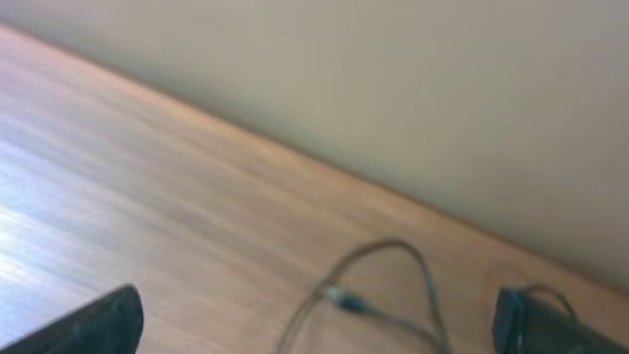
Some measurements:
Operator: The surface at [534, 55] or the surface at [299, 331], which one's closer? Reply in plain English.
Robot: Closer: the surface at [534, 55]
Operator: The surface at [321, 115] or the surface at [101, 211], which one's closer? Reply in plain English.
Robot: Closer: the surface at [101, 211]
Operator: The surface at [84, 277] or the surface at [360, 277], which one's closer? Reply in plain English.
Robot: Closer: the surface at [84, 277]
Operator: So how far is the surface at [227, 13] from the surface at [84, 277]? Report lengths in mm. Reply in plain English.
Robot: I get 200 mm.
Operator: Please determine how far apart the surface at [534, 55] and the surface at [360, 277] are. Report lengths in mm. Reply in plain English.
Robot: Roughly 193 mm in a straight line.
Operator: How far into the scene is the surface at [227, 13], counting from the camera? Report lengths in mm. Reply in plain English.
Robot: 260 mm.
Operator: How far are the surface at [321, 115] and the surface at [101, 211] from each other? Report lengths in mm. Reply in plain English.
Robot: Around 179 mm, point to point.
